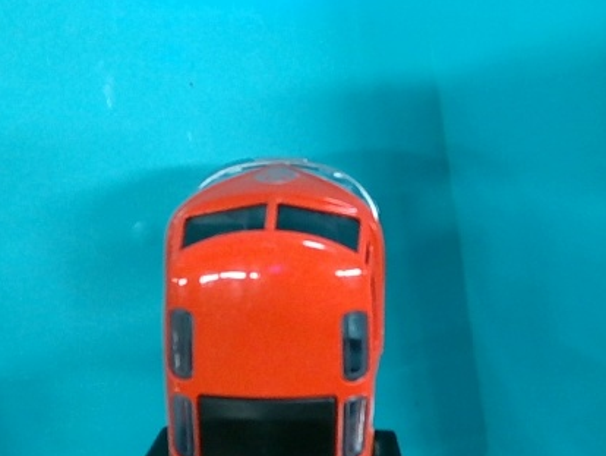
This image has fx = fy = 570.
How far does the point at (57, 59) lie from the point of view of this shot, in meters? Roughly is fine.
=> About 0.17 meters.
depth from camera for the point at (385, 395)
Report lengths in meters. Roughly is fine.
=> About 0.23 meters.
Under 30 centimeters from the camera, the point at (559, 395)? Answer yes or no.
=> Yes.
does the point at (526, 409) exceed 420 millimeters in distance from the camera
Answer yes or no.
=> No.
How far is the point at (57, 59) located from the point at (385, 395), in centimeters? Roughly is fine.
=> About 17 centimeters.
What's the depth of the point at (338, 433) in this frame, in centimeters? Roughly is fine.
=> About 11 centimeters.
